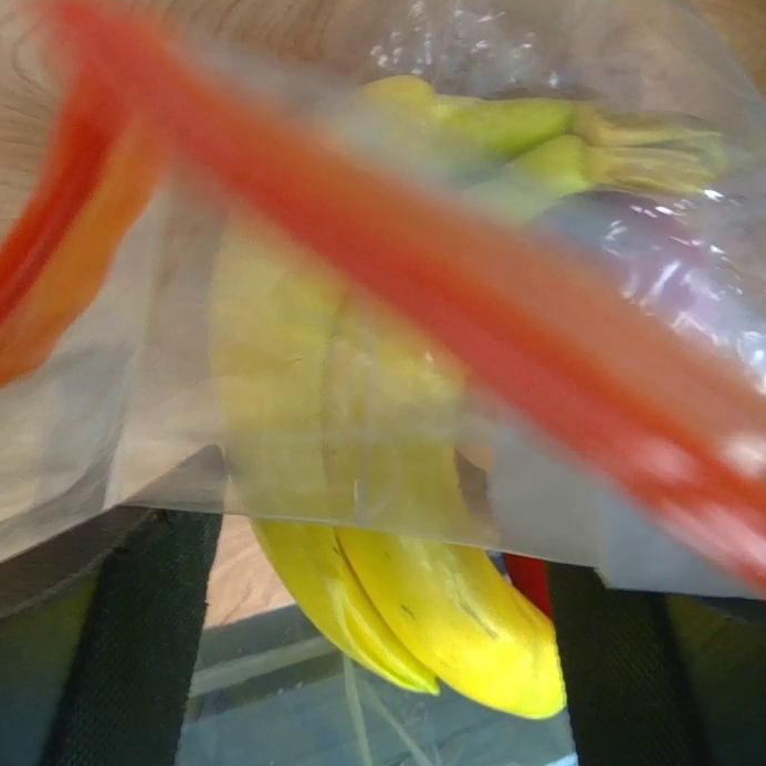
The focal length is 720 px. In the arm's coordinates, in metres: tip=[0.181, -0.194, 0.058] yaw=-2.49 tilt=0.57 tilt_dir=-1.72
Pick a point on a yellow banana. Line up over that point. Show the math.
Yellow banana: pixel (447, 608)
Spot straight below the gripper: (296, 359)
Offset right in the image ≈ 0.007 m
Offset up in the image ≈ -0.025 m
Image right, in the arm's axes = (cos(yaw), sin(yaw)) = (cos(-2.49), sin(-2.49)) = (-0.795, -0.606)
Image up, in the arm's axes = (-sin(yaw), cos(yaw)) = (0.606, -0.795)
Move = offset right × image right + offset up × image up = 0.007 × (-0.795, -0.606) + (-0.025) × (0.606, -0.795) = (-0.021, 0.016) m
Target = tip + move = (0.181, -0.194) + (-0.021, 0.016) = (0.160, -0.178) m
Length of the move = √((-0.021)² + 0.016²) = 0.026 m
Lined up before the move (within 0.02 m)? 0.026 ≥ 0.02, so no
